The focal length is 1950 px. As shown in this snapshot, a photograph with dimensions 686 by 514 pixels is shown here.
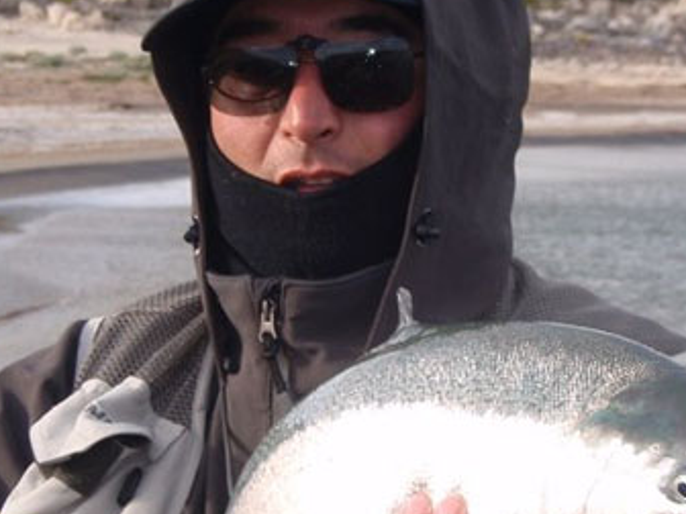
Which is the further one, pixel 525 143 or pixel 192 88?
pixel 525 143

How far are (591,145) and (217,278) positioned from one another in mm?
17490

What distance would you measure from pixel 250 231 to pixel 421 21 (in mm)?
394

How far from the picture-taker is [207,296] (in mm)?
2772

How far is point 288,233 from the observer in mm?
2800

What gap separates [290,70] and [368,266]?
1.00 feet

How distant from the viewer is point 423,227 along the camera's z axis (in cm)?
266

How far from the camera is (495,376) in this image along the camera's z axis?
204 cm

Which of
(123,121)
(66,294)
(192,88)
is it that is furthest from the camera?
(123,121)

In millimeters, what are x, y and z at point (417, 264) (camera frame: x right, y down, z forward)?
(102, 10, 2678)

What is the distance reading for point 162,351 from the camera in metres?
2.74

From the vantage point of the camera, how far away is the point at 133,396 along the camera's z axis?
261cm

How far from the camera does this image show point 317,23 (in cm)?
284

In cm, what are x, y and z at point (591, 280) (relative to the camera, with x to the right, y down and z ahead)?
(139, 13, 1096)

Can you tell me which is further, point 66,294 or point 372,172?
point 66,294

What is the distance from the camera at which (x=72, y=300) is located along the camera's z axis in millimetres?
9814

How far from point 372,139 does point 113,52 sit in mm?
20341

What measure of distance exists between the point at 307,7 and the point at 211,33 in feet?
0.69

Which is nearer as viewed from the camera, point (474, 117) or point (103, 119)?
point (474, 117)

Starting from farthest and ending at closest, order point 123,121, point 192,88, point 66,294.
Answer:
point 123,121
point 66,294
point 192,88

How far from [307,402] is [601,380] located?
1.34ft

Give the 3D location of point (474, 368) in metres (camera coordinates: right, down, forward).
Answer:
(0.14, 0.12, 2.08)

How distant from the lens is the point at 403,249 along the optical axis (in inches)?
105
